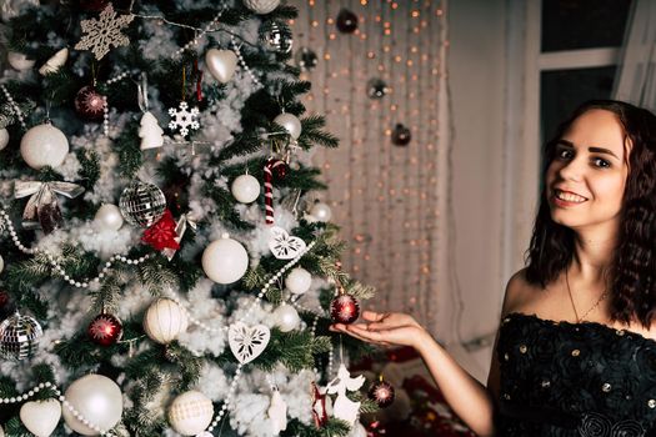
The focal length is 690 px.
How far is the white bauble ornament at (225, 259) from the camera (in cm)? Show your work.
Edge pixels: (224, 233), (224, 284)
True size ≈ 10.3 cm
Size in the image = 284 - 233 = 51 px
Distance from the camera = focal length × true size / size in the image = 690 × 10.3 / 51 = 139.4 cm
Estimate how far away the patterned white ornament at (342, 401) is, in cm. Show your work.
Edge pixels: (361, 375), (335, 418)
True size ≈ 11.9 cm
Size in the image = √((361 - 335)² + (418 - 375)²) = 50 px
Distance from the camera = focal length × true size / size in the image = 690 × 11.9 / 50 = 164.2 cm
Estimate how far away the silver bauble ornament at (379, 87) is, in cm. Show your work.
Edge pixels: (366, 89), (389, 89)
True size ≈ 11.8 cm
Size in the image = 389 - 366 = 23 px
Distance from the camera = focal length × true size / size in the image = 690 × 11.8 / 23 = 354.0 cm
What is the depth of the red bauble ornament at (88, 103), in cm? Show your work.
Edge pixels: (90, 86), (90, 120)
True size ≈ 7.0 cm
Size in the image = 120 - 86 = 34 px
Distance from the camera = focal length × true size / size in the image = 690 × 7.0 / 34 = 142.1 cm
